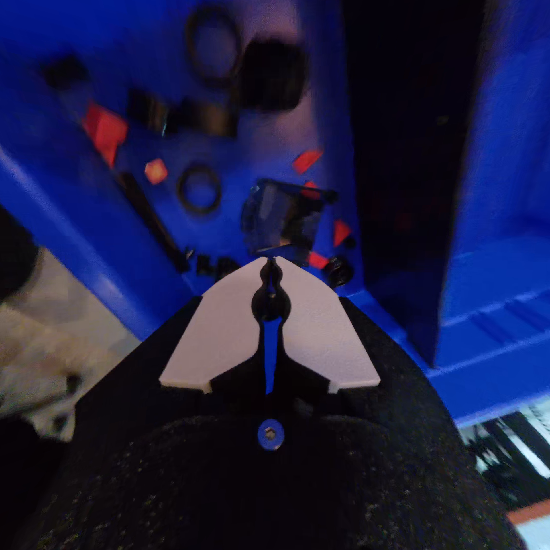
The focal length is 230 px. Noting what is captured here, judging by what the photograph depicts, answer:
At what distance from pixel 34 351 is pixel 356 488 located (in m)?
1.445

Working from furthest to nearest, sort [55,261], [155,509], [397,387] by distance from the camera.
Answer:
[55,261] → [397,387] → [155,509]

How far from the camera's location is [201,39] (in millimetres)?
99

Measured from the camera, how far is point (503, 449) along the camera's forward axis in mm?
1746

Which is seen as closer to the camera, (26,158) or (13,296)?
(26,158)

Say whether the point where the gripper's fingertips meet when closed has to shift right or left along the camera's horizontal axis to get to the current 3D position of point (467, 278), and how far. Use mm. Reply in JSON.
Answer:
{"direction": "right", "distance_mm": 146}

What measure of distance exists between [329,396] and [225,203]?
4.61 inches

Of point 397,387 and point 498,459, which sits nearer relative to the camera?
point 397,387

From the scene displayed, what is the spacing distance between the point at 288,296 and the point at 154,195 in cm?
9.8

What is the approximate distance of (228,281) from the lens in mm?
104

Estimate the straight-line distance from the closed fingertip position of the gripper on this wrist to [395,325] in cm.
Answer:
9.8

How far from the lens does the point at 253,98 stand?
0.334 feet

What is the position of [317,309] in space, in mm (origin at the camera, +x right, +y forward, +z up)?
(16, 89, -13)

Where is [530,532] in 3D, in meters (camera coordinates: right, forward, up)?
(0.901, 0.813, -0.906)

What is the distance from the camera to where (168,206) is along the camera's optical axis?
13.5cm

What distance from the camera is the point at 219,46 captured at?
10.1 centimetres

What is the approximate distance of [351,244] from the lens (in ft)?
0.542

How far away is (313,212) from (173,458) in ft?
0.427

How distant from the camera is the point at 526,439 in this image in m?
0.927

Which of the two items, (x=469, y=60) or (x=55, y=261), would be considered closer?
(x=469, y=60)

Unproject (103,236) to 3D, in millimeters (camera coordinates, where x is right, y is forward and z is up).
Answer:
(-77, 103, 17)

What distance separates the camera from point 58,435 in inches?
50.79

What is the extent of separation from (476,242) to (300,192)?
157 mm

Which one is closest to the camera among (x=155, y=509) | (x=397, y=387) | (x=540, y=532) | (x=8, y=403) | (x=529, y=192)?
(x=155, y=509)

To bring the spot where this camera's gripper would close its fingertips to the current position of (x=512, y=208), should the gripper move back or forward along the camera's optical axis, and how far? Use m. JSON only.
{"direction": "forward", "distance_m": 0.028}

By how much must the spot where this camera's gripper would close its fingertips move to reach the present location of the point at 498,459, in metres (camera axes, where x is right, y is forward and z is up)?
(1.841, 1.755, -1.526)

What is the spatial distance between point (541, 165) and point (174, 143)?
0.236 meters
